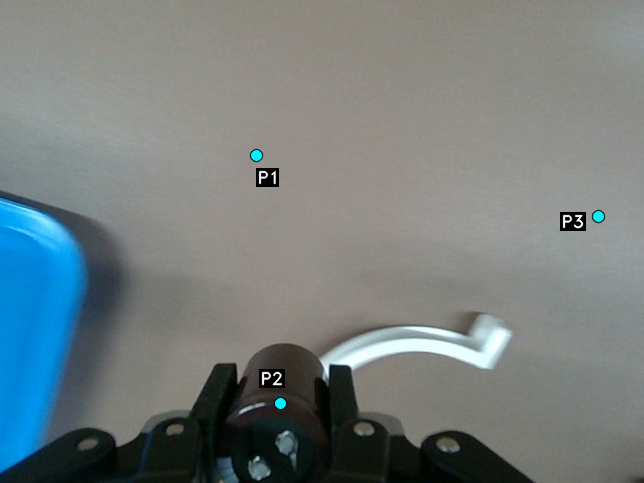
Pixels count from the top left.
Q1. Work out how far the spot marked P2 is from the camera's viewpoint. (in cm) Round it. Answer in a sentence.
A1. The camera sees the spot marked P2 at a depth of 12 centimeters.

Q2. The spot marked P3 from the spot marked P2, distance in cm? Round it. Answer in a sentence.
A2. The spot marked P3 and the spot marked P2 sit about 25 centimeters from each other.

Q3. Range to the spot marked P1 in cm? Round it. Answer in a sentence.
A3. The spot marked P1 appears at a camera distance of 28 centimeters.

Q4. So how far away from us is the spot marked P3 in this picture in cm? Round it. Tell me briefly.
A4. The spot marked P3 sits 29 centimeters from the camera.

